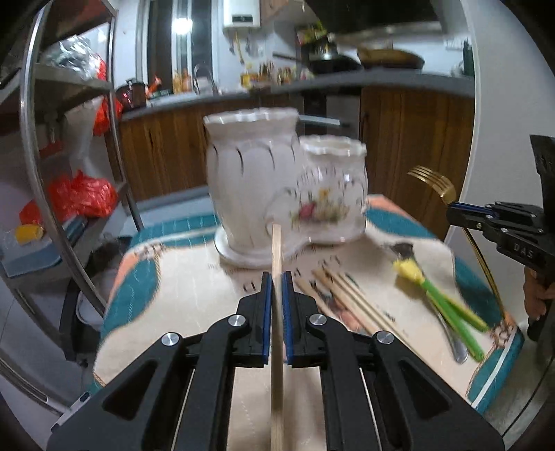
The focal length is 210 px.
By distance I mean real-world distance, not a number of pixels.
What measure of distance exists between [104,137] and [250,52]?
1522 mm

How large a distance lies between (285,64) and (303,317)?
2.056 meters

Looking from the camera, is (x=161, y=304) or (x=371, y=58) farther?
(x=371, y=58)

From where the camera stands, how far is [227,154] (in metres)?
0.156

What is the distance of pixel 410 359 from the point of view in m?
0.050

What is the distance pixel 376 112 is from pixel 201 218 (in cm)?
58.5

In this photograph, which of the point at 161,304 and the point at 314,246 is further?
the point at 314,246

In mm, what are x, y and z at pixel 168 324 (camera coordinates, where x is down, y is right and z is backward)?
(87, -95, -160)

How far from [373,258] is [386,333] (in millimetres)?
182

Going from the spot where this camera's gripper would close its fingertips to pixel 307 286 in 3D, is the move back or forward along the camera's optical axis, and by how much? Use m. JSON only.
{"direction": "forward", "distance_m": 0.071}

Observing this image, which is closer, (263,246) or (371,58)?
(263,246)

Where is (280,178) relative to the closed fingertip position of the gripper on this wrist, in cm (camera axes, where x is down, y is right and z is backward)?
(-7.4, 0.4, -3.5)

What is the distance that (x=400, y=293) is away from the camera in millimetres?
181

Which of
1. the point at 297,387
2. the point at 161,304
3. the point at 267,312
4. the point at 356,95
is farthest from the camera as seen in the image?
the point at 356,95

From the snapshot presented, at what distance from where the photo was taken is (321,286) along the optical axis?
0.658ft

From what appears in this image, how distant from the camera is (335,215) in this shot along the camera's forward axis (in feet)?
0.699

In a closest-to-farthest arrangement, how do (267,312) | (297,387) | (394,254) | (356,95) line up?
(267,312)
(297,387)
(394,254)
(356,95)

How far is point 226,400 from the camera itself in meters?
0.046

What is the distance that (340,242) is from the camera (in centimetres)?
23.4

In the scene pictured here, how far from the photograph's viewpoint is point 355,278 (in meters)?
0.207

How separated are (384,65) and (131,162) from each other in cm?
164.5

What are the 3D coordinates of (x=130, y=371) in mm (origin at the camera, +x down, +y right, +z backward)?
(47, -47, -46)

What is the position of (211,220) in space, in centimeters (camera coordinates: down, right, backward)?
(-1.0, -8.9, -29.2)

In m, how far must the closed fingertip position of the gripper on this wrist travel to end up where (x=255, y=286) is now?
0.079

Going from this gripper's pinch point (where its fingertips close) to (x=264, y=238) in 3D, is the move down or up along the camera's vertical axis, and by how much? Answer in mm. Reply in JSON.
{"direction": "up", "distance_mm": 25}

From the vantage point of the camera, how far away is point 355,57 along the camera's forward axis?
1.040 meters

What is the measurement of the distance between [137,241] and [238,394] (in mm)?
239
